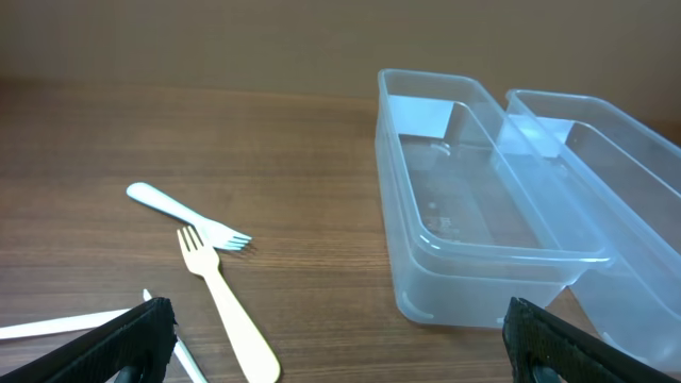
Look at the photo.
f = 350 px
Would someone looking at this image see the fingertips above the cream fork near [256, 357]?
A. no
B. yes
B
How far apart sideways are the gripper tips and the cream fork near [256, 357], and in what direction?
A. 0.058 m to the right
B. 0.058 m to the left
B
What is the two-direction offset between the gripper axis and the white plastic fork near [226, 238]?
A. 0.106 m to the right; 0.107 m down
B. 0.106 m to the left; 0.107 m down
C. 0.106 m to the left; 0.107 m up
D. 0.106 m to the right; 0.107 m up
B
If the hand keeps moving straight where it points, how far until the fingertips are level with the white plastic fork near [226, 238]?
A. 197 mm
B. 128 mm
A
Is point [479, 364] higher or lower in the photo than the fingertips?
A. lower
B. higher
A
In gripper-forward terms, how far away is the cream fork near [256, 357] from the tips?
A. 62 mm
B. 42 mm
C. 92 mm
C
